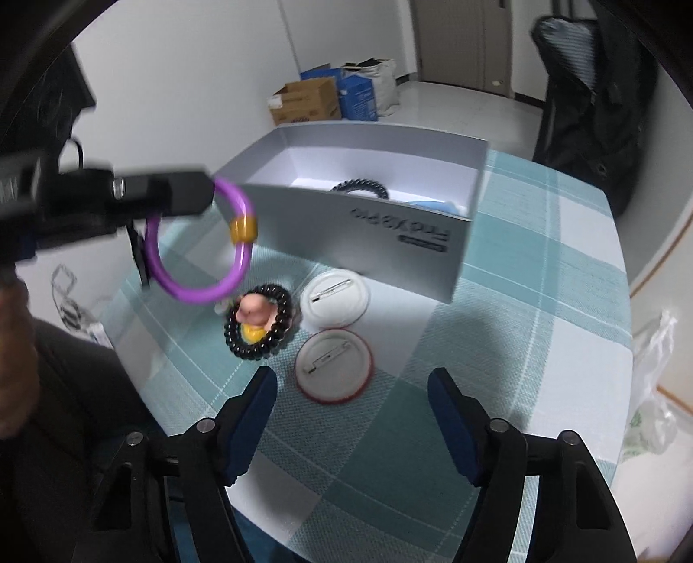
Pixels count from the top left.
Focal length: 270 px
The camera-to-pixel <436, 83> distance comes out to 1.710 m.
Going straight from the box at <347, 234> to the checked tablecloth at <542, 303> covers 0.126 m.
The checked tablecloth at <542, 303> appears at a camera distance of 0.136 m.
